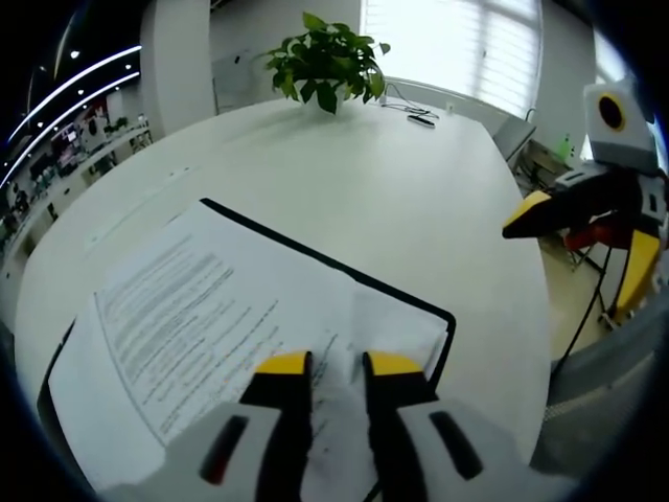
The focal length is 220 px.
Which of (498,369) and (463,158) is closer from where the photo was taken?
(498,369)

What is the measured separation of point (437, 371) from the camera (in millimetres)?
122

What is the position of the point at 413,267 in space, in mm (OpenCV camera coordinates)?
(68, 15, 188)

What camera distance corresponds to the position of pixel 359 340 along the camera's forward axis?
0.420ft

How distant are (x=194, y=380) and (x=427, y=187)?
34.2 centimetres

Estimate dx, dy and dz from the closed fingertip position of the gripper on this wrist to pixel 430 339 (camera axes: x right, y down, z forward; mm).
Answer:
(58, 0, 12)

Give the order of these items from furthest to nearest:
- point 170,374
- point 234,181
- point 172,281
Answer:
point 234,181 > point 172,281 > point 170,374

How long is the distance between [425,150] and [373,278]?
38.7cm

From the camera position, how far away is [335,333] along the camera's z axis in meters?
0.131

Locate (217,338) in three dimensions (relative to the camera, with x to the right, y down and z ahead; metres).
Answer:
(-0.080, 0.059, 0.124)

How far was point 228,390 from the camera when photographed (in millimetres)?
100

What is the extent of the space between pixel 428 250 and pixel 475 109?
2.128 meters

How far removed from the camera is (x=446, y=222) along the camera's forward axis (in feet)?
0.781

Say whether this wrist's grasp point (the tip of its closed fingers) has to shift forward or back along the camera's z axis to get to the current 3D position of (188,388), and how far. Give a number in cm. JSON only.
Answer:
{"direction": "back", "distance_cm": 2.0}

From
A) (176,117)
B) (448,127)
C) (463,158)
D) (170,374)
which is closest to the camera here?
(170,374)

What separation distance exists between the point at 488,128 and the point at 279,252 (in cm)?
224.8

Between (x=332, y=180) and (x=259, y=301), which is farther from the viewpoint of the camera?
(x=332, y=180)

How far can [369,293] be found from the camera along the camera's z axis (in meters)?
0.154

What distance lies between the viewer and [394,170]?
1.069 feet

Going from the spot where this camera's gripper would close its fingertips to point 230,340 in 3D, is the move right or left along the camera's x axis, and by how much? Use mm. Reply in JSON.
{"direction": "left", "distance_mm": 73}

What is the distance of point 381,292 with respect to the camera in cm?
15.5

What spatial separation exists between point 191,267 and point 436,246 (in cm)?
23.5

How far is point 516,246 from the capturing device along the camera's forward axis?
0.216 meters

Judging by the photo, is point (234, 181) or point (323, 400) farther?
point (234, 181)

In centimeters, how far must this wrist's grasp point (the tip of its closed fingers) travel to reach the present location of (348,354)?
0.8

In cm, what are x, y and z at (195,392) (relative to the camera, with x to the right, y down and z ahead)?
(-8.8, 8.8, 9.5)

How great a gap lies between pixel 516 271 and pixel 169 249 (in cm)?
37.4
